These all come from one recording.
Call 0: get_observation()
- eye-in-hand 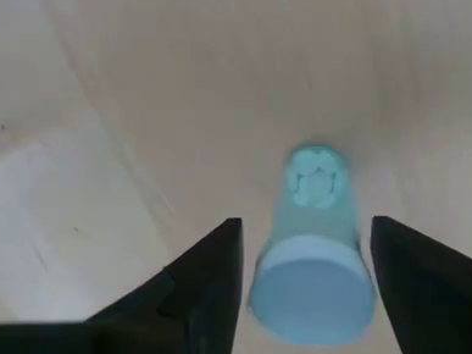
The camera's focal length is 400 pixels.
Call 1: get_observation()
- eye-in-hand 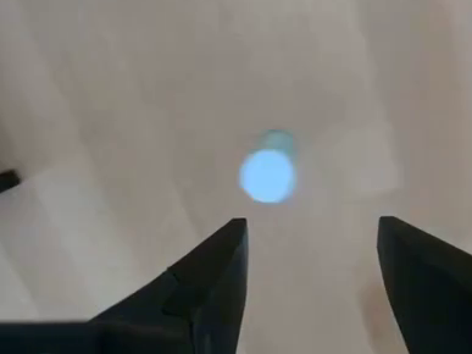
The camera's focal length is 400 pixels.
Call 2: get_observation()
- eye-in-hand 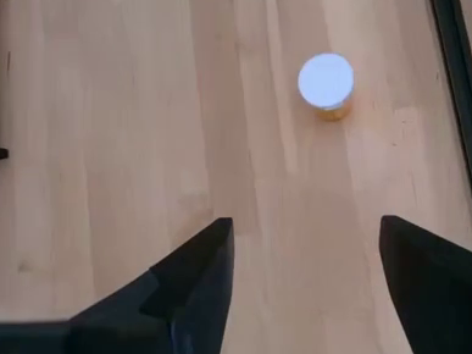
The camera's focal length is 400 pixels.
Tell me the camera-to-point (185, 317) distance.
2.6 inches
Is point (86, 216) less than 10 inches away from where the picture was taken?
no
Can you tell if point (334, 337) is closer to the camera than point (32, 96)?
yes
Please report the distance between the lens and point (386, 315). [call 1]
10.6 inches
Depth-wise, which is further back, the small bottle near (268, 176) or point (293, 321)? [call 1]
point (293, 321)
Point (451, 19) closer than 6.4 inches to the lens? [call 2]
no
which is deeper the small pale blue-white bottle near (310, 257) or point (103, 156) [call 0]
point (103, 156)
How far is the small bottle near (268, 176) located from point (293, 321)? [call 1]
5.6 inches
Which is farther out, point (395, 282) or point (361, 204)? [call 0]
point (361, 204)
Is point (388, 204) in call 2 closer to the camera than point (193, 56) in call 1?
no
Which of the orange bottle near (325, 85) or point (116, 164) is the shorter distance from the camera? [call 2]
the orange bottle near (325, 85)
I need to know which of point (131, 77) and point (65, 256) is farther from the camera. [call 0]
point (65, 256)
